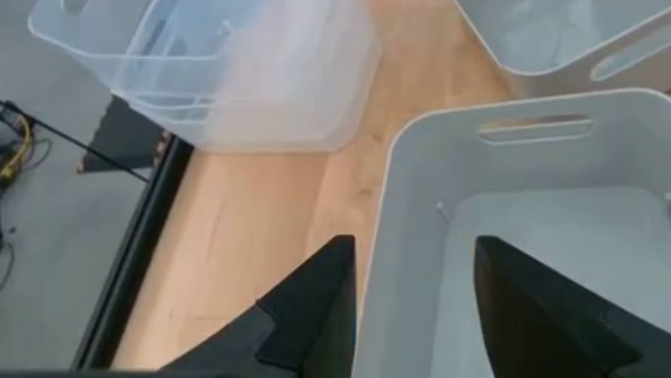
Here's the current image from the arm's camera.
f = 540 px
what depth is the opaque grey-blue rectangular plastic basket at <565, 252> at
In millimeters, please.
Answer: Roughly 302 mm from the viewpoint.
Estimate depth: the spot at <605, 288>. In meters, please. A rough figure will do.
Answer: Depth: 0.29 m.
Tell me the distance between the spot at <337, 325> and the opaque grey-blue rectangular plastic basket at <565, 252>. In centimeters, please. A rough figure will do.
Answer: roughly 26 cm
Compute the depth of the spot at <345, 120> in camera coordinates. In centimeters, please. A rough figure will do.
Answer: I'd say 43 cm.
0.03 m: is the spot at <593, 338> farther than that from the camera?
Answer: yes
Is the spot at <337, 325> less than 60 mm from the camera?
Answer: no
